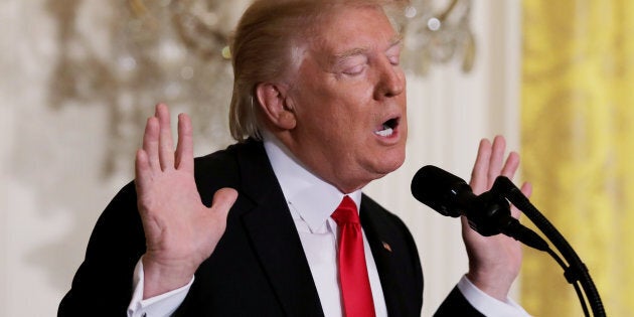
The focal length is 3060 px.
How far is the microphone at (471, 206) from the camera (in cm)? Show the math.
Edge pixels: (412, 178), (549, 248)
Physical span across the view: about 18.5 cm
Apparent span = sqrt((549 - 412)^2 + (248 - 178)^2) = 154 px
Distance from the camera = focal length * physical span / apparent span = 3060 * 18.5 / 154 = 367.6 cm
